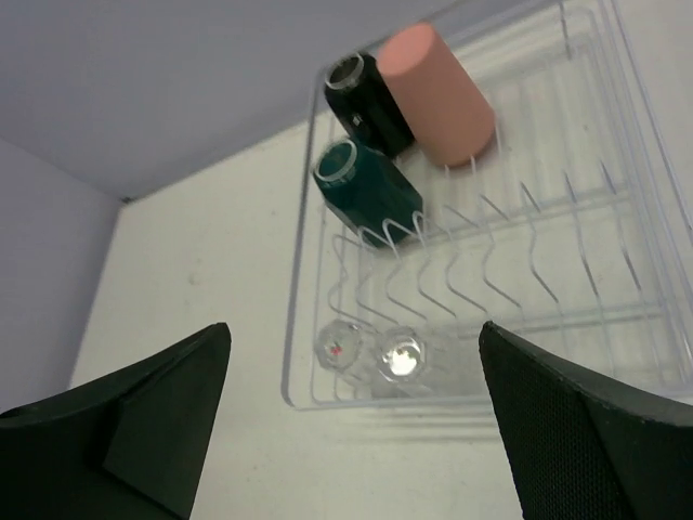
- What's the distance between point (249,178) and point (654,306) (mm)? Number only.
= 564
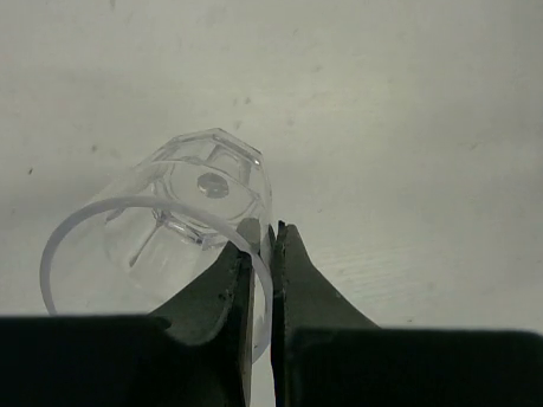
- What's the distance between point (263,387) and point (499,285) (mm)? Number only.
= 194
